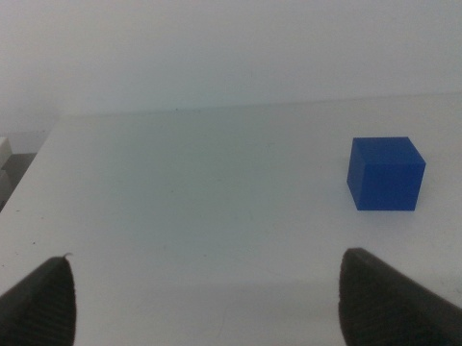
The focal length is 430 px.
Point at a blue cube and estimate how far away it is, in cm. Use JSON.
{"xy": [388, 163], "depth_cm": 38.2}
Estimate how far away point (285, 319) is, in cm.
31.4
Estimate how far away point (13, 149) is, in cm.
67.8
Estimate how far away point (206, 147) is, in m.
0.538
